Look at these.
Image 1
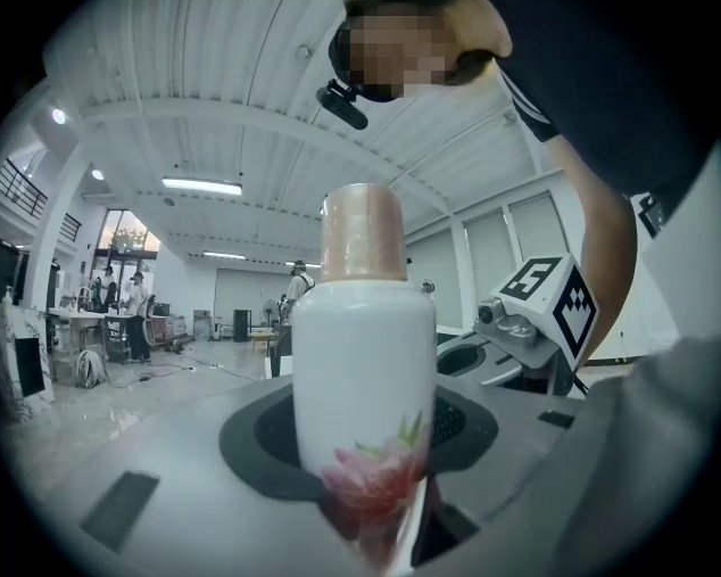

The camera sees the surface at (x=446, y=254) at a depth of 11.6 ft.
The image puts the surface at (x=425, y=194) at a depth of 8.7 ft.
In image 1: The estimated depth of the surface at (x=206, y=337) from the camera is 15.1 ft.
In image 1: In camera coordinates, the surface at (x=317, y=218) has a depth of 11.8 ft.
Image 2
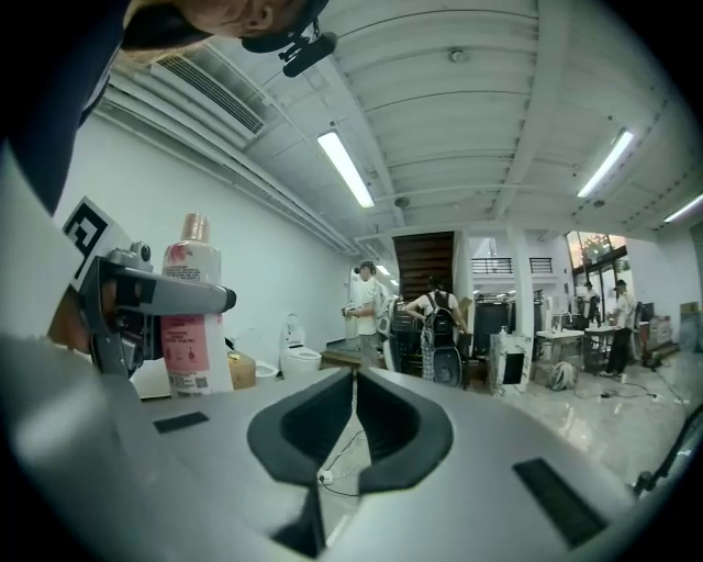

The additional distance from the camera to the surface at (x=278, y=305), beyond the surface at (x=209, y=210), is 3.3 ft.
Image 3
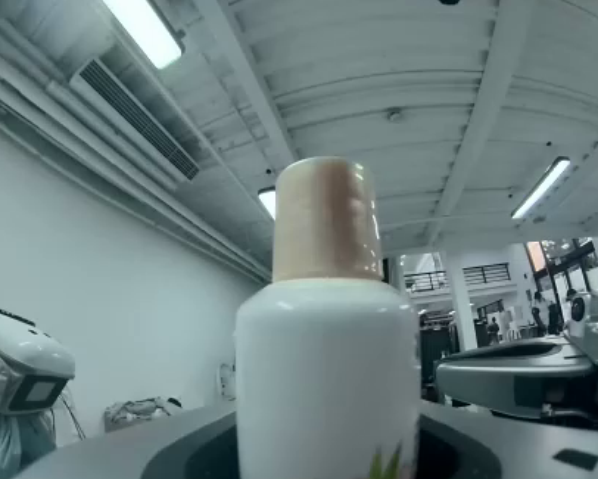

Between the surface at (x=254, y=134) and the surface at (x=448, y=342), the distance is 13.6 ft.
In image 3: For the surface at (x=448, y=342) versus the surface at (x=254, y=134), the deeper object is the surface at (x=448, y=342).
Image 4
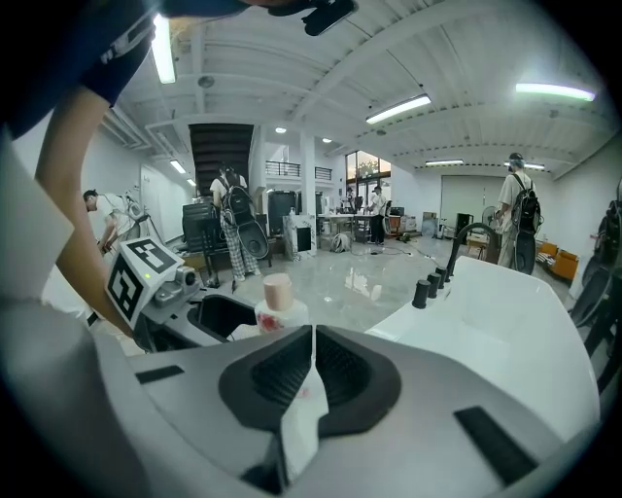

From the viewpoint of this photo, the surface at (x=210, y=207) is 7.8 ft away.
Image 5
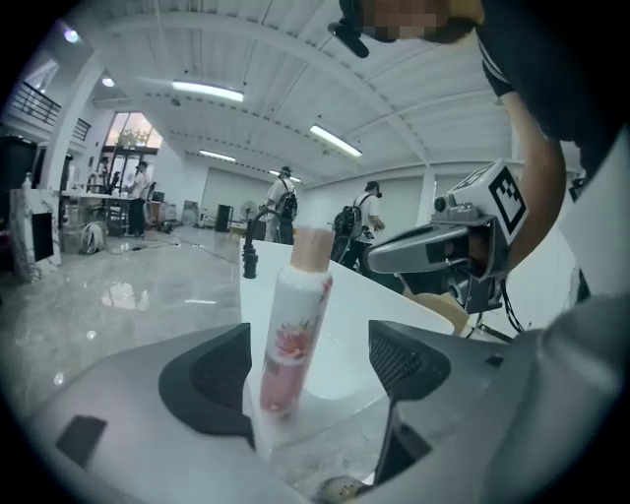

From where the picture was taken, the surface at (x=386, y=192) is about 12.1 ft away.
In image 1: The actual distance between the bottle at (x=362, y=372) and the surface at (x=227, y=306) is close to 20.9 ft.
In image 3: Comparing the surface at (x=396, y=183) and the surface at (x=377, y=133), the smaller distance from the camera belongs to the surface at (x=377, y=133).
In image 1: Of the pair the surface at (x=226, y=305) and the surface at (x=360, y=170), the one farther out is the surface at (x=226, y=305).
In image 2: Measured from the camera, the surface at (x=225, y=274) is 5.7 ft away.
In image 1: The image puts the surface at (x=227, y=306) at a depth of 15.4 ft.
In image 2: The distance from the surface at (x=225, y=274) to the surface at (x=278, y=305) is 3.2 ft.
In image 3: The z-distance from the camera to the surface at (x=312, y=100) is 5.8 ft.
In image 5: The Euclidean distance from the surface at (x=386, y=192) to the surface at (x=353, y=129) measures 6.2 ft.
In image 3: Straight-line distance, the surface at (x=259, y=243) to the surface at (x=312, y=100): 8.5 ft.
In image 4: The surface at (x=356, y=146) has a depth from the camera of 11.4 ft.
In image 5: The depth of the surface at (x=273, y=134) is 10.3 ft.
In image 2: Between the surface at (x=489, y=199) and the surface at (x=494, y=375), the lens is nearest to the surface at (x=494, y=375).
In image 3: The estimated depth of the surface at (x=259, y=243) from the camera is 12.8 ft.
